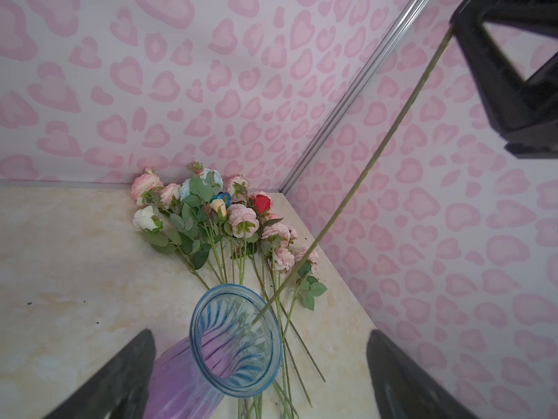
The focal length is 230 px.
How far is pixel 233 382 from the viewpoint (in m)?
0.215

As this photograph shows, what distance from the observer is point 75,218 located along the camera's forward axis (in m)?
0.421

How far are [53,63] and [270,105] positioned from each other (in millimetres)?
469

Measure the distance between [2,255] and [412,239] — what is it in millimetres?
914

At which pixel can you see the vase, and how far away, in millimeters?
(235, 337), 268 millimeters

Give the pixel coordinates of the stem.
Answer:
(349, 196)

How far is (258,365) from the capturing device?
23.7 cm

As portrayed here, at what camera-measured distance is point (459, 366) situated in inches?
26.57

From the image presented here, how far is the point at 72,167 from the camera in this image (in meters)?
0.464

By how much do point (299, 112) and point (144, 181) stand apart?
495 millimetres

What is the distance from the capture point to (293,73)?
0.635 meters

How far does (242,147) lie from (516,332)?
0.814m

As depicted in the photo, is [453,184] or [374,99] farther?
[374,99]

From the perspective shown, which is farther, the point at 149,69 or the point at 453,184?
the point at 453,184

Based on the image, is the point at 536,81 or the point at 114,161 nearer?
the point at 536,81

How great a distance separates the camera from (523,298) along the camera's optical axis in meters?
0.595

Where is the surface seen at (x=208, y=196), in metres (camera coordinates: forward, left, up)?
(0.567, 0.177, 0.030)

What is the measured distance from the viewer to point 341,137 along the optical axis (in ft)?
2.800

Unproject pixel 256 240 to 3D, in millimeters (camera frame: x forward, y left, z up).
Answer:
(633, 64, -77)
